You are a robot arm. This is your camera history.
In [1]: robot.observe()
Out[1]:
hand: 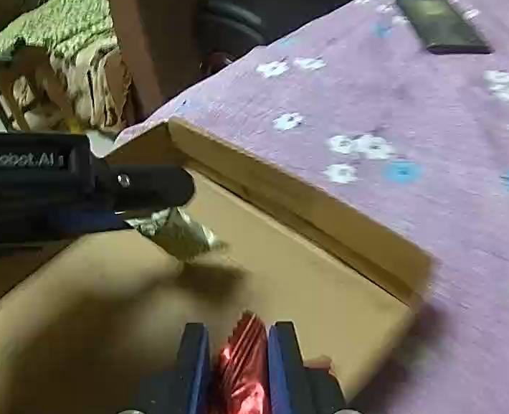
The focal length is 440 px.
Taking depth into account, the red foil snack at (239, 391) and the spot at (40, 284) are 7.7 inches apart.
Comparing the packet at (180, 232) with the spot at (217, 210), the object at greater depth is the spot at (217, 210).
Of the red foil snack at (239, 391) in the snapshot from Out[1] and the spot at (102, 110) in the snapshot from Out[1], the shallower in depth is the red foil snack at (239, 391) in the snapshot from Out[1].
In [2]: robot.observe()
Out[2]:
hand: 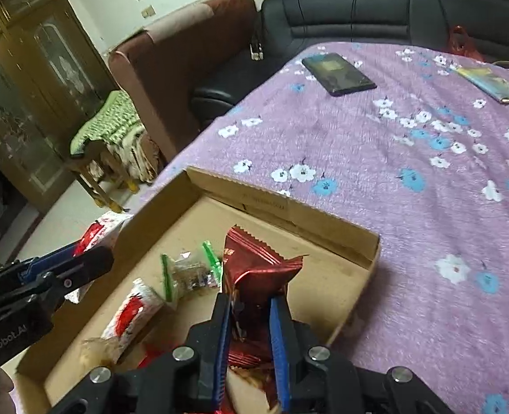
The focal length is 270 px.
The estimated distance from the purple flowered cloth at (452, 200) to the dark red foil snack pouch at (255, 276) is 7.6 inches.
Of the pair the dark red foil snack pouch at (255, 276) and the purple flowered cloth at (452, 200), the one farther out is the purple flowered cloth.
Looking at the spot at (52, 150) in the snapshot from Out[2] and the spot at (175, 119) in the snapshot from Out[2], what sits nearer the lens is the spot at (175, 119) in the snapshot from Out[2].
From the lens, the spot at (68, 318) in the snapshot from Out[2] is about 8.2 inches away.
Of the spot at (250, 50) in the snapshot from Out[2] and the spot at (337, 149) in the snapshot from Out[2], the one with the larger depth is the spot at (250, 50) in the snapshot from Out[2].
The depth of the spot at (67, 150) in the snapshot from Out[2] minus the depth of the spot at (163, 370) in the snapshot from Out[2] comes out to 93.9 inches.
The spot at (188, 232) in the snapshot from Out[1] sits 8.4 inches from the camera.
